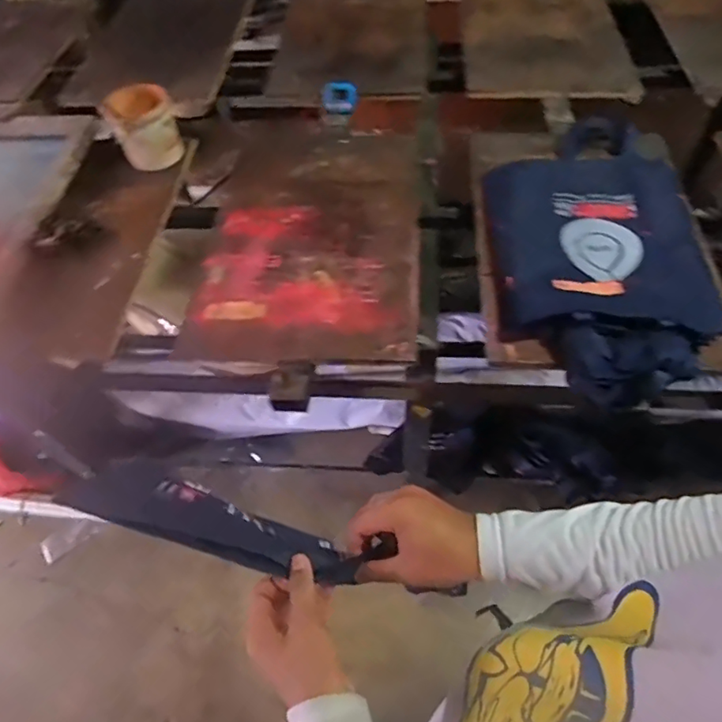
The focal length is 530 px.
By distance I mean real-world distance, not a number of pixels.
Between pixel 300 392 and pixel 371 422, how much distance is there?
811 millimetres

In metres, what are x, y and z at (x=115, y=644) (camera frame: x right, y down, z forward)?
(-0.629, 0.729, 1.360)

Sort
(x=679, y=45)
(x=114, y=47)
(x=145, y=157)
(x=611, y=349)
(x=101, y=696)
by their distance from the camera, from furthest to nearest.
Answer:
(x=114, y=47) → (x=679, y=45) → (x=101, y=696) → (x=145, y=157) → (x=611, y=349)

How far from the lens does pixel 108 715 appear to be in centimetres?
129.5

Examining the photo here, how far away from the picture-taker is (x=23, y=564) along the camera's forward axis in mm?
1663

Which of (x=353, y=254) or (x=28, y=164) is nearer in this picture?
(x=353, y=254)

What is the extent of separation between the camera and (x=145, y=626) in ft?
4.681

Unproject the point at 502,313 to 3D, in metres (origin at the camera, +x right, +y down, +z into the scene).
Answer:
(0.225, -0.075, 0.840)

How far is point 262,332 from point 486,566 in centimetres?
58.3

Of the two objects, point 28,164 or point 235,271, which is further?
point 28,164

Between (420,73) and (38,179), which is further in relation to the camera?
(420,73)

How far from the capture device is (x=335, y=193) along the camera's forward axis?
1074 millimetres

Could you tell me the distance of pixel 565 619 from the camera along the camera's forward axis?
487mm

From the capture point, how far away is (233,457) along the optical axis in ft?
5.642

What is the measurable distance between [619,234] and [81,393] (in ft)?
4.791

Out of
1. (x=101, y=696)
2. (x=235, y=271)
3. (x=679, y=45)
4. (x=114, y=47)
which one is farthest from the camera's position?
(x=114, y=47)

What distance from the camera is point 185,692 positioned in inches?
55.26

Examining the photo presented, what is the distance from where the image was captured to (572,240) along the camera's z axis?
97.0cm

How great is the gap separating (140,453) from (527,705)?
1.545 m

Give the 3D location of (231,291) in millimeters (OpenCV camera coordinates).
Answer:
(-225, -120, 923)

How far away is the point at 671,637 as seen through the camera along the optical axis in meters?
0.262

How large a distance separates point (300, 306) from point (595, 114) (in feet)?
2.609

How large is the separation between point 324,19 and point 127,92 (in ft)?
2.706
